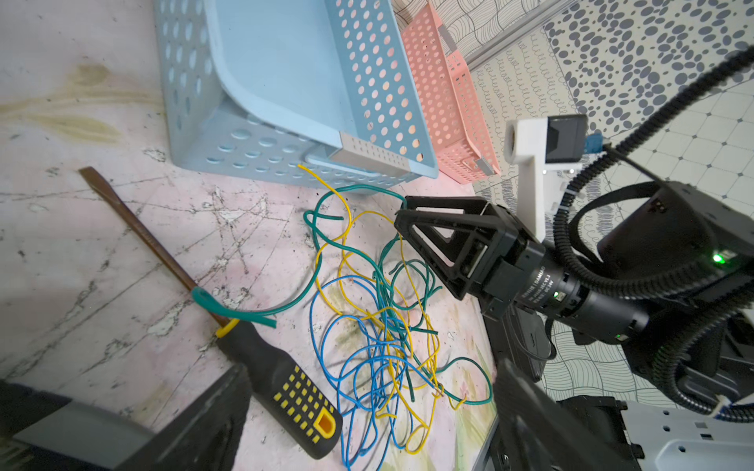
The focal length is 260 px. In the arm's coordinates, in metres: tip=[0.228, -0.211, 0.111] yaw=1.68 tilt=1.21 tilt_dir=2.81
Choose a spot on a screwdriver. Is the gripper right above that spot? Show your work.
Screwdriver: pixel (281, 384)
Where the gripper would land: (262, 385)
Error right in the image ≈ 0.011 m
Error up in the image ≈ 0.001 m
Image right, in the arm's axes = (cos(yaw), sin(yaw)) = (cos(1.68), sin(1.68)) = (-0.109, 0.994)
Image up, in the arm's axes = (-sin(yaw), cos(yaw)) = (-0.994, -0.109)
Move = error right · image right + error up · image up = 0.011 · (-0.109, 0.994) + 0.001 · (-0.994, -0.109) = (-0.002, 0.011) m
Goal = tip + move = (0.228, -0.211) + (-0.002, 0.011) = (0.226, -0.200) m
Distance to move = √((-0.002)² + 0.011²) = 0.011 m
Lined up (within 0.02 m)? 0.011 < 0.02, so yes
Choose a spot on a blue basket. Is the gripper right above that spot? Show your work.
Blue basket: pixel (244, 151)
Where the gripper would land: (262, 385)
Error right in the image ≈ -0.046 m
Error up in the image ≈ 0.112 m
Image right, in the arm's axes = (cos(yaw), sin(yaw)) = (cos(1.68), sin(1.68)) = (-0.109, 0.994)
Image up, in the arm's axes = (-sin(yaw), cos(yaw)) = (-0.994, -0.109)
Move = error right · image right + error up · image up = -0.046 · (-0.109, 0.994) + 0.112 · (-0.994, -0.109) = (-0.106, -0.058) m
Goal = tip + move = (0.228, -0.211) + (-0.106, -0.058) = (0.122, -0.269) m
Distance to move = √((-0.106)² + (-0.058)²) = 0.121 m
Lined up (within 0.02 m)? 0.121 ≥ 0.02, so no
